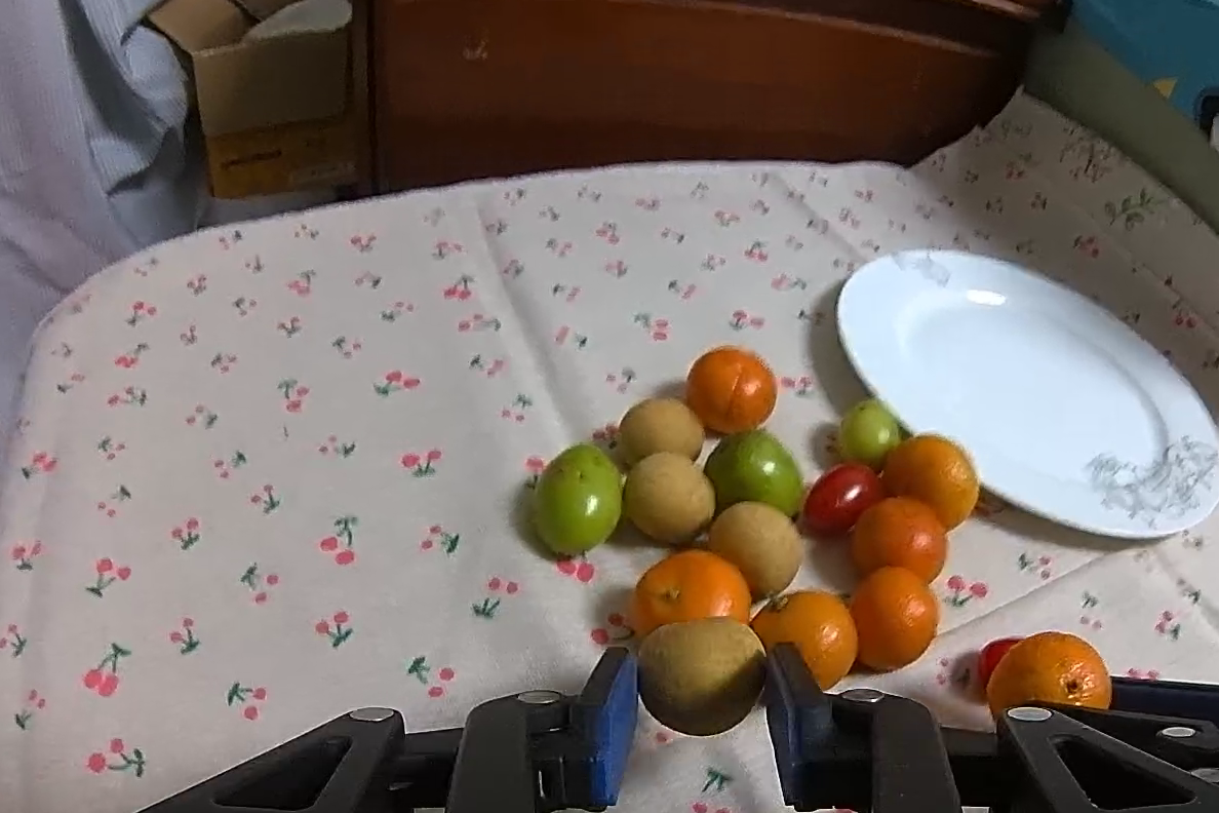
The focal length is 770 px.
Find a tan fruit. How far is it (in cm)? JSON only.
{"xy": [697, 670], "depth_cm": 14.1}
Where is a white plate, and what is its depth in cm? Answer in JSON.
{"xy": [1078, 425], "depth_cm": 32.8}
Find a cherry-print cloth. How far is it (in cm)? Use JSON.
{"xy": [281, 443], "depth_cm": 24.5}
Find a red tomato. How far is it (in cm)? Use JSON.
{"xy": [846, 490], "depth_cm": 25.5}
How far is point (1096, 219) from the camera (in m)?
0.427
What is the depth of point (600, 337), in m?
0.315
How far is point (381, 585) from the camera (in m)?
0.214
